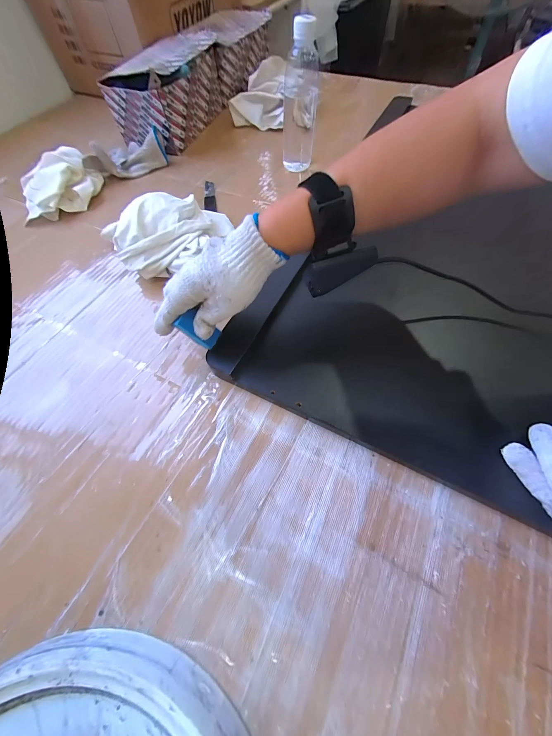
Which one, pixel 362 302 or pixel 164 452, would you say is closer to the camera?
pixel 164 452

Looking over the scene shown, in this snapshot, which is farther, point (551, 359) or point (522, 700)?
point (551, 359)

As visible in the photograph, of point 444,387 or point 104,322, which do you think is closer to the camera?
point 444,387

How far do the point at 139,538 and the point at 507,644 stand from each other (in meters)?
0.31

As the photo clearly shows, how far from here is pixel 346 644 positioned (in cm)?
21.2

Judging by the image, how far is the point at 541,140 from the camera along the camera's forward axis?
0.18m

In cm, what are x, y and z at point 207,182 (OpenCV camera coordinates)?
(-13.6, -36.8, 54.0)

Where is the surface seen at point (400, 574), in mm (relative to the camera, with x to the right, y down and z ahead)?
(106, 175, 230)

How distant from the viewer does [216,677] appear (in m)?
0.20

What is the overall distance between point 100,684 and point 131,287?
420 millimetres

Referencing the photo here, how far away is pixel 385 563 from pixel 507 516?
0.403 feet

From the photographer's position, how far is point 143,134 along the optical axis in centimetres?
59.6

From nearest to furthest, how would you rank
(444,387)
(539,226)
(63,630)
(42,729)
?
(42,729) → (63,630) → (444,387) → (539,226)

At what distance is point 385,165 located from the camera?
0.22 m

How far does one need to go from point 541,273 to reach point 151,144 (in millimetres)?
712

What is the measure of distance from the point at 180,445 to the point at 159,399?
0.210 feet

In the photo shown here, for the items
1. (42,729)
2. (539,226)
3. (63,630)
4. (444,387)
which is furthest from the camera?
(539,226)

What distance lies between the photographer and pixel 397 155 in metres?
0.22

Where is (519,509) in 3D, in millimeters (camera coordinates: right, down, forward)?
(215, 125, 241)

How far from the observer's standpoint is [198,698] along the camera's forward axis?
0.609 ft

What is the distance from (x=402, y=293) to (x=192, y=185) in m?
0.46

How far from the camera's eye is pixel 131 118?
0.57 meters

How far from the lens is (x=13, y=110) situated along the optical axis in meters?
0.86
